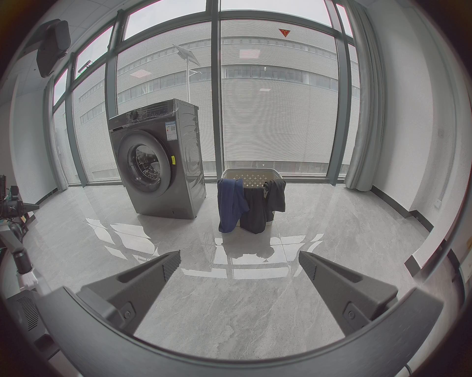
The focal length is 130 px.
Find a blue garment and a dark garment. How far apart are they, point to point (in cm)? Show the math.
Blue garment: at (231, 202), depth ≈ 71.0 cm
Dark garment: at (253, 220), depth ≈ 77.5 cm
Gap across the image ≈ 17.7 cm
Depth gap = 77.5 - 71.0 = 6.5 cm
Total distance = √(gap across the image² + depth gap²) = √(17.7² + 6.5²) = 18.9 cm
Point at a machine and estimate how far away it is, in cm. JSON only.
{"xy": [156, 138], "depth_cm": 64.2}
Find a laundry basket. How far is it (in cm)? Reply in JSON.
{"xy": [254, 177], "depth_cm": 97.2}
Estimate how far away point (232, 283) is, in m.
0.534
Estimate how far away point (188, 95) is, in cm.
117.1
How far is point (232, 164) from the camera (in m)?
1.569
